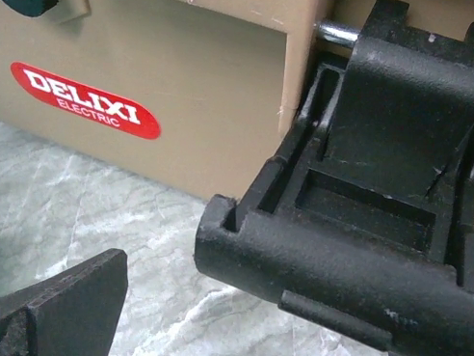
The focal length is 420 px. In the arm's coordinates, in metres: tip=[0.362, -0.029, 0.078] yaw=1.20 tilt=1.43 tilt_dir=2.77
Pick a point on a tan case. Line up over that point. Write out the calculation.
Tan case: pixel (196, 45)
Going straight down, the gripper lands at: (249, 321)
Gap right in the image ≈ -0.018 m
Gap up in the image ≈ 0.050 m
Image right, in the arm's axes = (cos(yaw), sin(yaw)) = (cos(1.20), sin(1.20)) = (0.362, 0.932)
Image up, in the arm's axes = (-sin(yaw), cos(yaw)) = (-0.932, 0.362)
Move = gap right × image right + gap up × image up = -0.018 × (0.362, 0.932) + 0.050 × (-0.932, 0.362) = (-0.053, 0.001) m
Target = tip + move = (0.362, -0.029) + (-0.053, 0.001) = (0.309, -0.028) m
Distance to move = √((-0.053)² + 0.001²) = 0.053 m
Lined up before the move (within 0.02 m)? 0.053 ≥ 0.02, so no
